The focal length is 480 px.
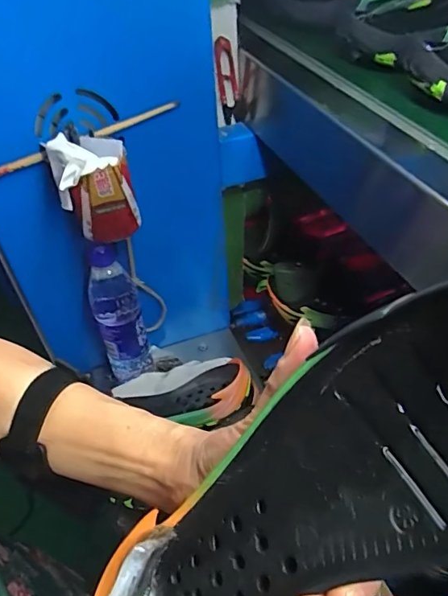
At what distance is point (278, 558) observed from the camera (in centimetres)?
19.9

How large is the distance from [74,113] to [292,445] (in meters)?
0.458

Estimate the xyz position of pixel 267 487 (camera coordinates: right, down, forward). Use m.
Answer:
(0.020, 0.090, 0.215)

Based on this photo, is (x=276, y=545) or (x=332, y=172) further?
(x=332, y=172)

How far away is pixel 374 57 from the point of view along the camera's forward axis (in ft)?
1.699

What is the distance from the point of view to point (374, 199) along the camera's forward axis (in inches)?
17.07

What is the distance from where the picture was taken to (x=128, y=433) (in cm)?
28.2

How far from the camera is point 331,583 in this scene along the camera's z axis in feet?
0.574

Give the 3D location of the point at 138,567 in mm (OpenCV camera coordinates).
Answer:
(-41, 128, 211)

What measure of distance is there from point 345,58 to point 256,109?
11.2 cm

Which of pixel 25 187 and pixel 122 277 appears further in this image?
pixel 122 277

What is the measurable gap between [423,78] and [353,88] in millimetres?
86

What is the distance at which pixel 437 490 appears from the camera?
0.564ft

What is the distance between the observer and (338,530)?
18.8 cm

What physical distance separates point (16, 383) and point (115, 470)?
0.087m

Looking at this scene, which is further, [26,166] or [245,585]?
[26,166]

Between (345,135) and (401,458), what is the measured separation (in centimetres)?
32.5

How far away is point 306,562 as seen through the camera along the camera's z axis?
0.621 feet

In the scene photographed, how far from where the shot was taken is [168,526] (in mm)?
234

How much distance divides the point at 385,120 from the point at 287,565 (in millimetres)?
386

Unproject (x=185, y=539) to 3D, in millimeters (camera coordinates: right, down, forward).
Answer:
(-20, 127, 235)

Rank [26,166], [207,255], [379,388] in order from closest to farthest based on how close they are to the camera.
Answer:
[379,388] < [26,166] < [207,255]

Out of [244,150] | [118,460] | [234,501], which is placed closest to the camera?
[234,501]
